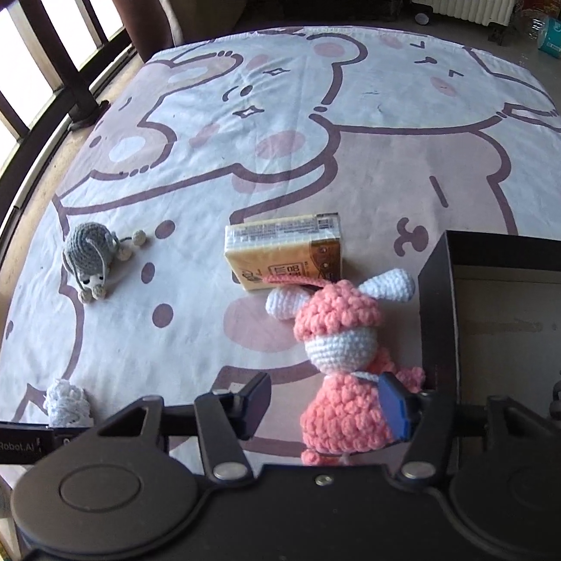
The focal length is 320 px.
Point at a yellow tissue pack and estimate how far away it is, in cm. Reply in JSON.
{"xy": [284, 253], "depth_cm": 19.5}
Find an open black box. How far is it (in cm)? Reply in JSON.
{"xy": [437, 302], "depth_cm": 18.7}
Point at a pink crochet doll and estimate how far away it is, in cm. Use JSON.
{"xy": [347, 389], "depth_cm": 17.7}
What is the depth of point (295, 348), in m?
0.23
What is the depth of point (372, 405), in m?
0.17
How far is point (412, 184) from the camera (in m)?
0.27
